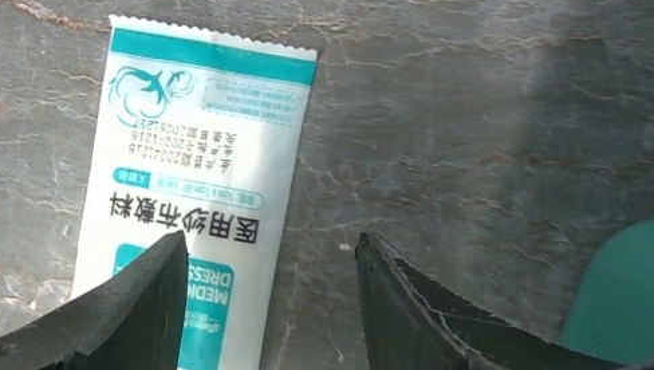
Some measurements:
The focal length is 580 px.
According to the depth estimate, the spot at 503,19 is 16.1 cm from the camera.
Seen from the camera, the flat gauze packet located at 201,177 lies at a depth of 16.3 cm.
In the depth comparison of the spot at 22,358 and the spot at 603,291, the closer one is the spot at 22,358.
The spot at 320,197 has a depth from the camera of 16.4 cm.
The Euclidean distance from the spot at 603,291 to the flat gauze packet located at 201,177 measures 10.9 cm.
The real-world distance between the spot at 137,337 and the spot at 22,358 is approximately 2.5 cm.
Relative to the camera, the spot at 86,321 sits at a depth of 8.6 cm.
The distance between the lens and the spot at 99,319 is 8.6 cm.
